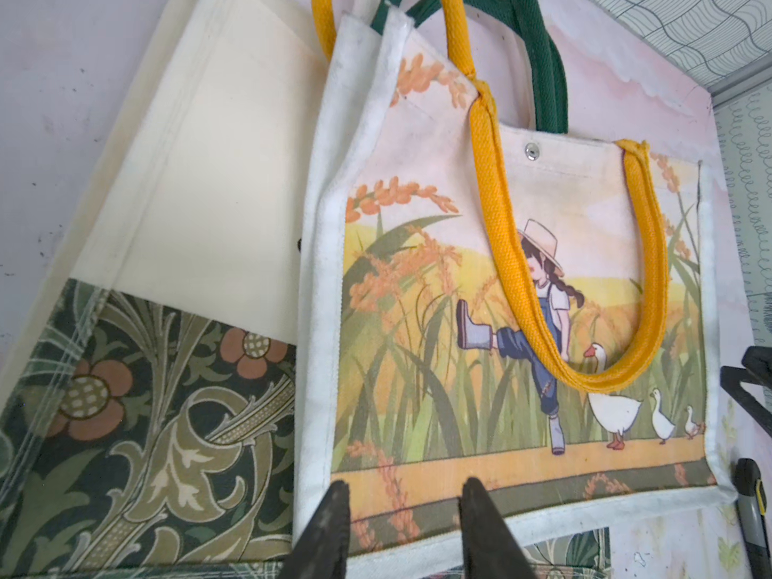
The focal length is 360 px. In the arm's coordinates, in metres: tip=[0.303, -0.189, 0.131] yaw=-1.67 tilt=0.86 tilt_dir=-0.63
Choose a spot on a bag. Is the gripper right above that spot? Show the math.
Bag: pixel (511, 319)
Where the gripper would land: (326, 460)
Gap right in the image ~ 0.110 m
Gap up in the image ~ 0.067 m
Image right, in the arm's axes = (cos(yaw), sin(yaw)) = (cos(-1.67), sin(-1.67)) = (-0.099, -0.995)
Image up, in the arm's axes = (-sin(yaw), cos(yaw)) = (0.995, -0.099)
Move = gap right * image right + gap up * image up = 0.110 * (-0.099, -0.995) + 0.067 * (0.995, -0.099) = (0.056, -0.116) m
New position = tip + move = (0.303, -0.189) + (0.056, -0.116) = (0.359, -0.305) m
Length of the move = sqrt(0.056**2 + (-0.116)**2) = 0.129 m
Lined up (within 0.02 m)? 0.129 >= 0.02, so no
